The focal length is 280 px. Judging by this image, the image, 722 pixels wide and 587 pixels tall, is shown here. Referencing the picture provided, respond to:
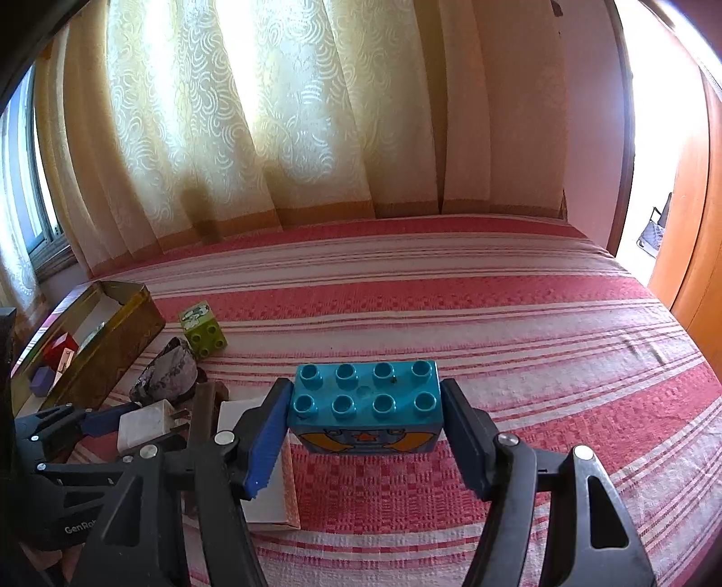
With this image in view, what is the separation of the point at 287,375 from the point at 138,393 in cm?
11.9

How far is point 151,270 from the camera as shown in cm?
38.8

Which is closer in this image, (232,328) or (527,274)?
(232,328)

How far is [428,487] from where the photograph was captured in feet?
0.399

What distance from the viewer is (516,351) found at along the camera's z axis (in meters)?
0.189

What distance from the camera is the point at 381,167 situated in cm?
37.4

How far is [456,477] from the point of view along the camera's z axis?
0.408ft

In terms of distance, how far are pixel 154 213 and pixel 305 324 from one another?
39.4cm

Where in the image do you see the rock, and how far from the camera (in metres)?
(165,377), 0.154 metres

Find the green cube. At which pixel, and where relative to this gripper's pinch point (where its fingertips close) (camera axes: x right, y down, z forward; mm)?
[202,332], offset (-135, -19, 72)

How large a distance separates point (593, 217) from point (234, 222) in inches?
29.20

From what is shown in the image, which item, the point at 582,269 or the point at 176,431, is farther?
the point at 582,269

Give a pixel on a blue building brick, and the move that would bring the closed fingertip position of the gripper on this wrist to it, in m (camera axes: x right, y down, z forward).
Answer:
[365, 404], offset (-0.001, -0.001, -0.027)

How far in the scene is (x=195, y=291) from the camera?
11.95 inches

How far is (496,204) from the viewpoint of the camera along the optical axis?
40.2cm

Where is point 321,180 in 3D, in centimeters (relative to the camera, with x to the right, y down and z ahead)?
(-6.3, -19.3, 37.5)

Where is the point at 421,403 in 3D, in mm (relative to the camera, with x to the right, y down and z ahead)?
(22, 35, 99)

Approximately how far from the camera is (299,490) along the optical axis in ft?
0.411

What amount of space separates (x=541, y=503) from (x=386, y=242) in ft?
1.067

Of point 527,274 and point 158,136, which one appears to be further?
point 158,136
